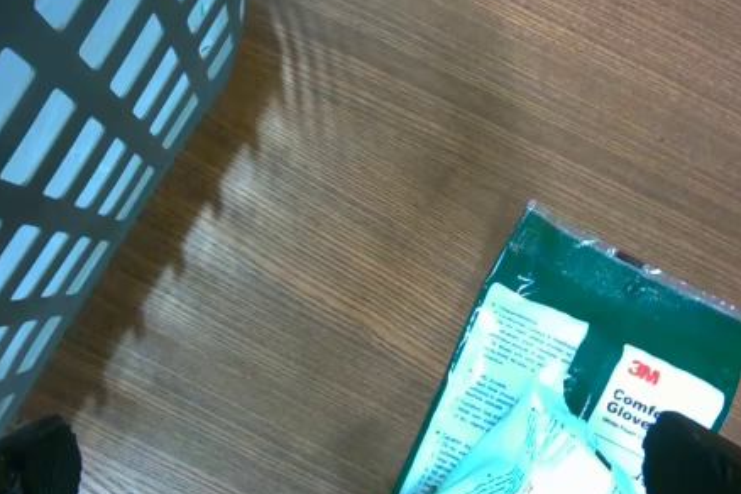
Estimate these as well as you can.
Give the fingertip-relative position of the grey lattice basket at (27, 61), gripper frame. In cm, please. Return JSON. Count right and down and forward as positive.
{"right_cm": -7.5, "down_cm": -5.7, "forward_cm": 5.7}
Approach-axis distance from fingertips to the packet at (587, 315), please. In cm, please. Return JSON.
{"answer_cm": 16.1}
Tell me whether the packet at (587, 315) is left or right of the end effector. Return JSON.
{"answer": "right"}
